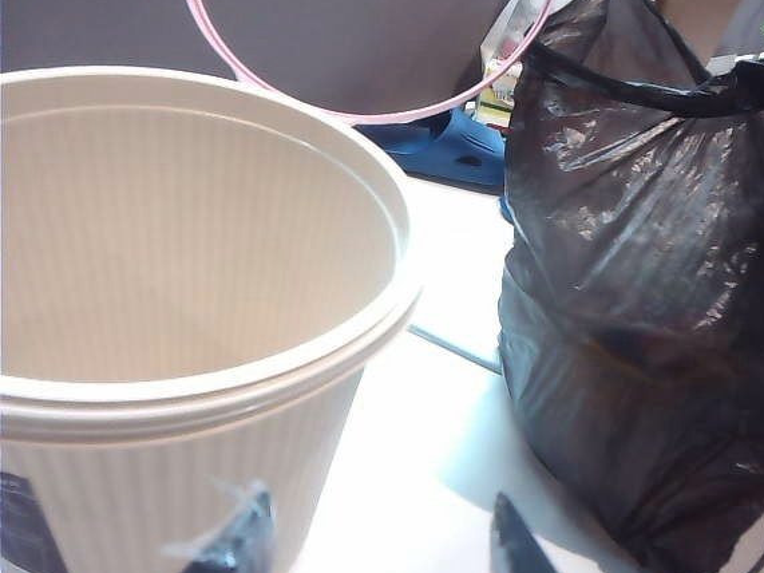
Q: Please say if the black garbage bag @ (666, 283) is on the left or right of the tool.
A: right
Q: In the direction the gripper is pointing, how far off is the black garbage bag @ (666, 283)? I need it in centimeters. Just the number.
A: 26.7
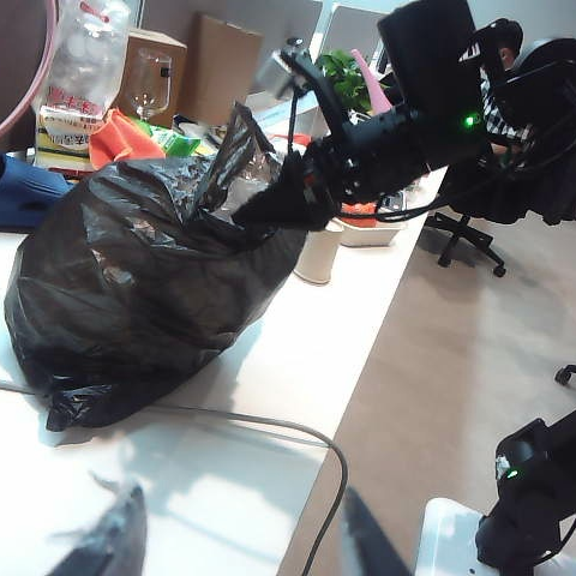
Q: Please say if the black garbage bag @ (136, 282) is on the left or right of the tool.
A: left
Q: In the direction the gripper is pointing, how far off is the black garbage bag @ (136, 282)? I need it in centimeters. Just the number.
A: 36.5
